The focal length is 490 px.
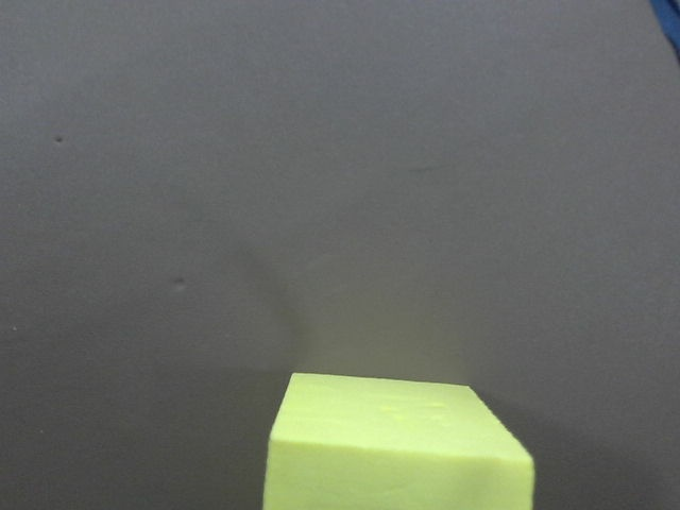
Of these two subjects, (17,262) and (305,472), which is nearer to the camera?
(305,472)

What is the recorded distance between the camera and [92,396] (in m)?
0.17

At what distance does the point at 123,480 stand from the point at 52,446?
0.090ft

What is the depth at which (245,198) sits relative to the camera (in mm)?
170

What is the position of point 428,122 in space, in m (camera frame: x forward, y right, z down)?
(0.171, 0.030, -0.047)

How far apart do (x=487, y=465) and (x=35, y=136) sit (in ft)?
0.57

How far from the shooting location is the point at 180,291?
0.561 feet

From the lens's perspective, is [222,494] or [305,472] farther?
[222,494]

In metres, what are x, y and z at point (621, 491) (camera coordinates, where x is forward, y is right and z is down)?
(0.172, 0.098, 0.082)

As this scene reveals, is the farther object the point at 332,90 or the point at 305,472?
the point at 332,90

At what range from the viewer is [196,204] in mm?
171

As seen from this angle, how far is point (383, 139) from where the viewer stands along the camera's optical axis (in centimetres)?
17.1

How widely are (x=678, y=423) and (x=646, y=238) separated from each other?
0.07 meters

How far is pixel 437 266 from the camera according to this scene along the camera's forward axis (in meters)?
0.17

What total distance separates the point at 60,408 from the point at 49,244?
5.7cm

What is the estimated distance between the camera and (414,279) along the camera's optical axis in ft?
0.56

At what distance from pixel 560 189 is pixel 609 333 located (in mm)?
53

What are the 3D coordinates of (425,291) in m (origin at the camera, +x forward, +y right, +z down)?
(0.171, 0.029, 0.012)

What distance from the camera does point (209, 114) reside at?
17.0cm

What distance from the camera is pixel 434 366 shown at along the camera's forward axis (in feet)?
0.56

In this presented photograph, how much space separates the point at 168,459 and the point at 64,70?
140mm
